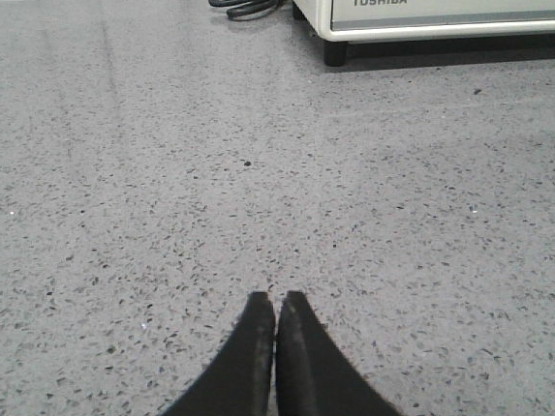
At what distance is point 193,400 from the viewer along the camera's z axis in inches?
2.79

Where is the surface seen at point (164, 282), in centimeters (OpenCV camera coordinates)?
(-4.5, 2.9, 18.9)

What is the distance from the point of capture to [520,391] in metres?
0.151

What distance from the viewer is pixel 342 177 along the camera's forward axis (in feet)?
0.819

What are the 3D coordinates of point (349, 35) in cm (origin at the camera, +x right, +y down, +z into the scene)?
(5.1, -12.4, 34.0)

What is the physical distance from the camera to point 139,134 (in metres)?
0.289

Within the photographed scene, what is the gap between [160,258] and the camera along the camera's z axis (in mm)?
200

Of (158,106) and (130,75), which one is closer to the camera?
(158,106)

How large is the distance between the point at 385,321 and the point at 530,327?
1.96 inches

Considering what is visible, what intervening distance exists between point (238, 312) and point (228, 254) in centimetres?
3.2

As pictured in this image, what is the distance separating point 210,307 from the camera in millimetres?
179

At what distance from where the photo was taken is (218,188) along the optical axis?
0.796ft

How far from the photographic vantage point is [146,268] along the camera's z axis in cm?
19.6

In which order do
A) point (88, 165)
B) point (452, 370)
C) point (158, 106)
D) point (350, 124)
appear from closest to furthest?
point (452, 370) → point (88, 165) → point (350, 124) → point (158, 106)

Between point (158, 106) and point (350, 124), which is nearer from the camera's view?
point (350, 124)

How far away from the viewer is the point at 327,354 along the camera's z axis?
0.084 meters

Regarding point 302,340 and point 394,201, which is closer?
point 302,340

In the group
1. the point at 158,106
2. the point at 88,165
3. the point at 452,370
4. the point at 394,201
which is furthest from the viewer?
the point at 158,106

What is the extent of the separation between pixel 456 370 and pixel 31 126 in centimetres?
27.6

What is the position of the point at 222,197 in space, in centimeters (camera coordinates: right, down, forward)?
(-2.7, -0.5, 23.6)

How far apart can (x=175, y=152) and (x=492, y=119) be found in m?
0.197

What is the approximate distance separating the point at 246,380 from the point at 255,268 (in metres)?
0.120

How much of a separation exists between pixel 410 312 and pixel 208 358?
0.074 meters
